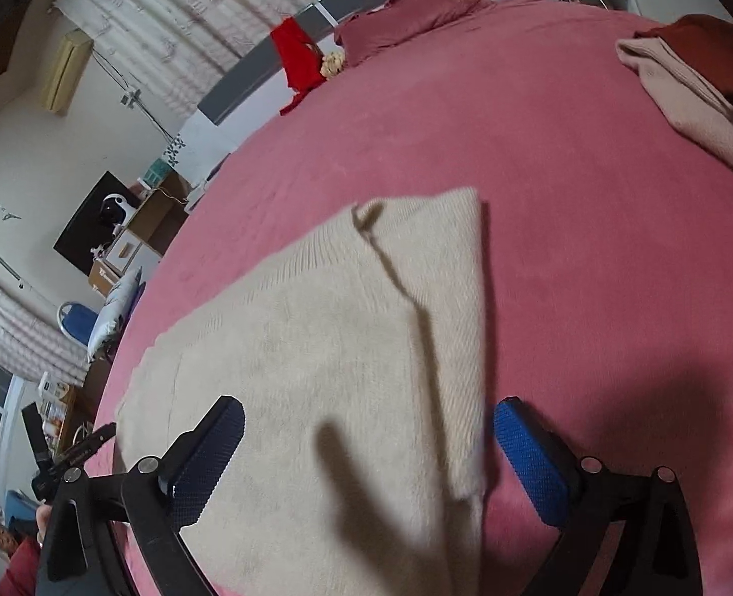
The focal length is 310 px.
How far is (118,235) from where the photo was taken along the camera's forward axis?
5.031ft

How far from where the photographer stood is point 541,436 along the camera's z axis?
7.2 cm

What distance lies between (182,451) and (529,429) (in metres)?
0.099

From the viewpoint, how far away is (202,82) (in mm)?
1349

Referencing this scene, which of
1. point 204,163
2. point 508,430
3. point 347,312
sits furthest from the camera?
point 204,163

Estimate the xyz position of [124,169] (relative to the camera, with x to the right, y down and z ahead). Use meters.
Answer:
(-1.965, -1.069, 1.794)

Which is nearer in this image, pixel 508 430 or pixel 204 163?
pixel 508 430

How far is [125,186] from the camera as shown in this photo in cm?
171.2

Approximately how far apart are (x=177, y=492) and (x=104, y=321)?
5.087 feet

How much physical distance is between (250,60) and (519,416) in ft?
6.252

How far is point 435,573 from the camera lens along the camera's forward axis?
0.233 feet

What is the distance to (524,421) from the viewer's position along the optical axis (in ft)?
0.263

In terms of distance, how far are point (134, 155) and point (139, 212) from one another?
55.3 centimetres

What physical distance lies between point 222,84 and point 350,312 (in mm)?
1919

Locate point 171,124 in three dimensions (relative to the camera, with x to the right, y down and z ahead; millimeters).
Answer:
(-1323, -1198, 1561)

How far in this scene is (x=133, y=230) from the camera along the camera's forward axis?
5.341 feet

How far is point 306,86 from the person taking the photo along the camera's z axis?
128.2cm

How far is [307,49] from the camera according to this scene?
1167mm

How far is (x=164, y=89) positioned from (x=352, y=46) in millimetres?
1296

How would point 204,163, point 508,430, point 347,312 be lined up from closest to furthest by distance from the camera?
point 508,430
point 347,312
point 204,163

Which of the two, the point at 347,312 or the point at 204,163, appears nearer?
the point at 347,312

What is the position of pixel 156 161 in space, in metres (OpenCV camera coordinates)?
(-1.550, -1.032, 1.753)
